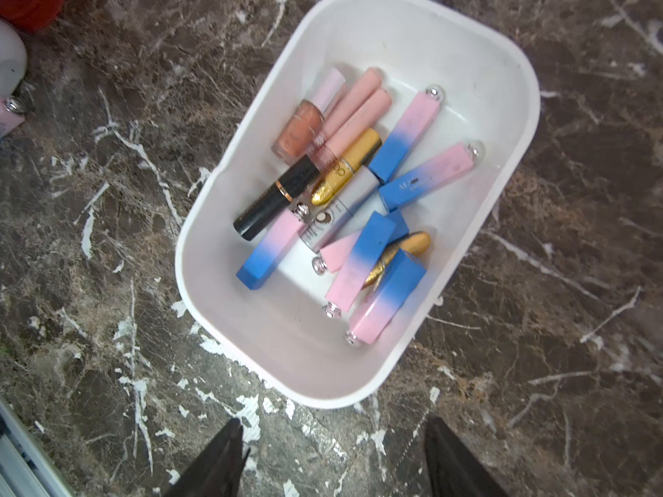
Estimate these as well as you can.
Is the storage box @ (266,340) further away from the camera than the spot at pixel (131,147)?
No
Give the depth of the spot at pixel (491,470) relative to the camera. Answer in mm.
210 mm
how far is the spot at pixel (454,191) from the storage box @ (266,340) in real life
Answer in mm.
183 mm
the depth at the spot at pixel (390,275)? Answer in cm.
19.9 cm
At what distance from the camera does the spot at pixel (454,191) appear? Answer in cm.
22.4 cm
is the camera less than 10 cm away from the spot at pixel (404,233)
No
